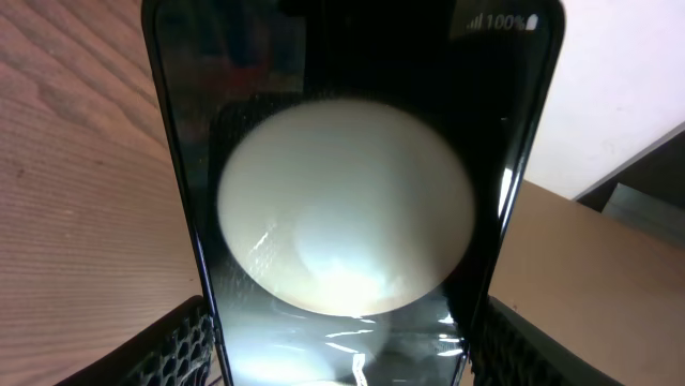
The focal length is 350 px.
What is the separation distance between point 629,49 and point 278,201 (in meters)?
0.480

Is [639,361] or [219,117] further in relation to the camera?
[639,361]

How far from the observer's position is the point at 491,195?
0.073 metres

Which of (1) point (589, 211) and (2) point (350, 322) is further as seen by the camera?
(1) point (589, 211)

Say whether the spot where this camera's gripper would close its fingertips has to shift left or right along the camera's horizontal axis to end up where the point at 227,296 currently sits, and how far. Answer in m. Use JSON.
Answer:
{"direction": "left", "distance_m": 0.028}

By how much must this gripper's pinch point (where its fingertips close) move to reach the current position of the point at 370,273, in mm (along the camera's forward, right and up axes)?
(-15, 7, 15)

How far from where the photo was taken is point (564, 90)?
1.647ft

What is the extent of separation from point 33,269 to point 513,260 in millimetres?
871

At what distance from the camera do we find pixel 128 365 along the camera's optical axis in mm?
61

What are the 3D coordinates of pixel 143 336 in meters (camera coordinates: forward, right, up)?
(0.070, -0.041, -0.029)

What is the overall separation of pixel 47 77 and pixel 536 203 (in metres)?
0.925

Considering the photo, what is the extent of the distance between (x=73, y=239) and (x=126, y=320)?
0.369ft

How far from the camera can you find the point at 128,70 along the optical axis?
204 millimetres

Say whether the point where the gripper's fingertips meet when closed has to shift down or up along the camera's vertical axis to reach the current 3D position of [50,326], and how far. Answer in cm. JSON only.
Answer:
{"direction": "down", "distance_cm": 6.1}

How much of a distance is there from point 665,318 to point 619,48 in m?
0.632

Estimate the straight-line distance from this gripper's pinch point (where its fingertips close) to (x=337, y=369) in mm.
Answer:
15

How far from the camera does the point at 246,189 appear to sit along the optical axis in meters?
0.072

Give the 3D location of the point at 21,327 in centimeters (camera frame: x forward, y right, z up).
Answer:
(22.7, -21.3, -8.8)

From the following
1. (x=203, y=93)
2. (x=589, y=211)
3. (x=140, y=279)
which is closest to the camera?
(x=203, y=93)

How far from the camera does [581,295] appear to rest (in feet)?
2.515

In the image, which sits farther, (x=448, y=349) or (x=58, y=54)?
(x=58, y=54)

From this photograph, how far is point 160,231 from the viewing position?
28.5 cm

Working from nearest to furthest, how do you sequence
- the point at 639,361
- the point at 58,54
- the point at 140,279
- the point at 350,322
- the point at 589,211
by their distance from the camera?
the point at 350,322 → the point at 58,54 → the point at 140,279 → the point at 639,361 → the point at 589,211

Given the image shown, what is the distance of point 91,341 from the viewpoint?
28.1 cm

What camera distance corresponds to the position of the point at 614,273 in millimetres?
757

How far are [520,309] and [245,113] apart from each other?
89.5cm

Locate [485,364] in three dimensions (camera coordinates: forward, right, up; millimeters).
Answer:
(88, 36, -43)
